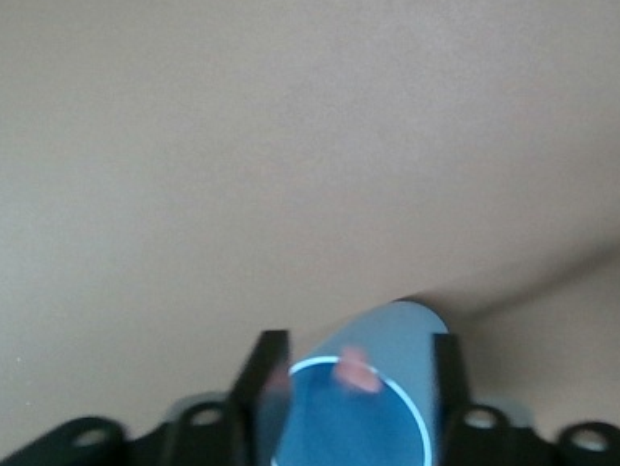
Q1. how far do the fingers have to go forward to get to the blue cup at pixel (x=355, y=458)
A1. 13.9 centimetres.

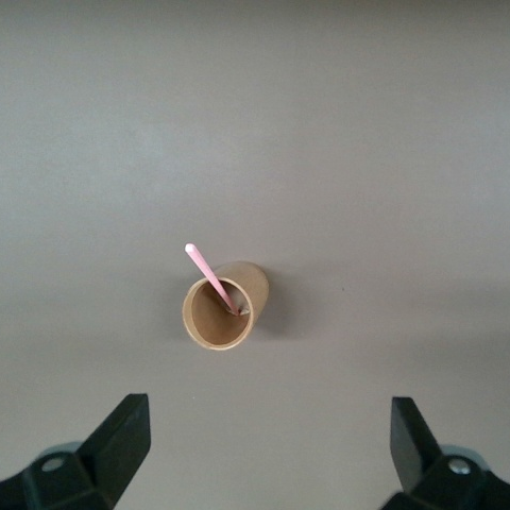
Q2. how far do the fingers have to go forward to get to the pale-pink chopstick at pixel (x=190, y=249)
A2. 21.8 centimetres.

